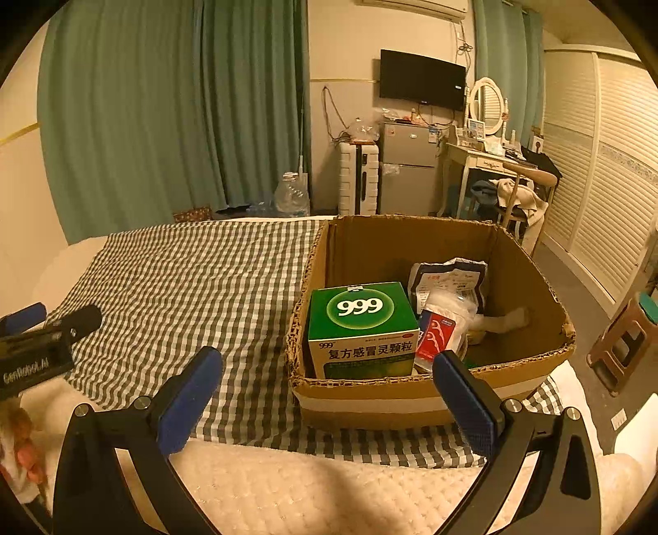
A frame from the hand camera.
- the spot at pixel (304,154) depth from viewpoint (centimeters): 196.1
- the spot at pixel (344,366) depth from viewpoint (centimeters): 20.5
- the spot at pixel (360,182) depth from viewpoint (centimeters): 168.5
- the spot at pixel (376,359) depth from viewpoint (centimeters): 20.1
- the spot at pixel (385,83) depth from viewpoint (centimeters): 150.7
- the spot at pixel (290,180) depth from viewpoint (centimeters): 160.4
